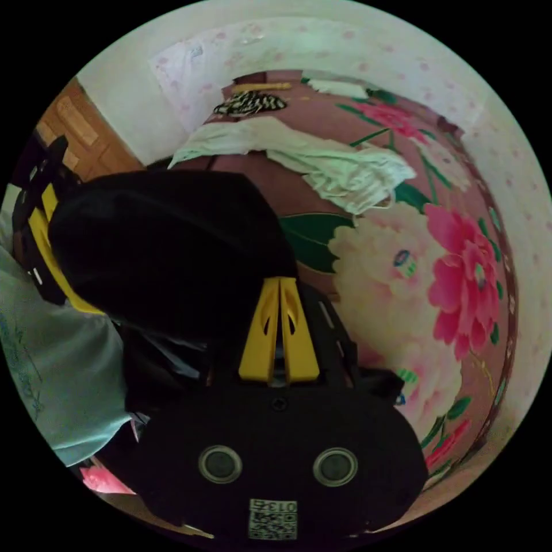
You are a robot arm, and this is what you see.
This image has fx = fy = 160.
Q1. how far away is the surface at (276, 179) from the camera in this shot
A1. ~37.2 cm

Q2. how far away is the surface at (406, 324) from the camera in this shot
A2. ~29.4 cm

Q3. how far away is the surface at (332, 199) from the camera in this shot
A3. ~35.0 cm

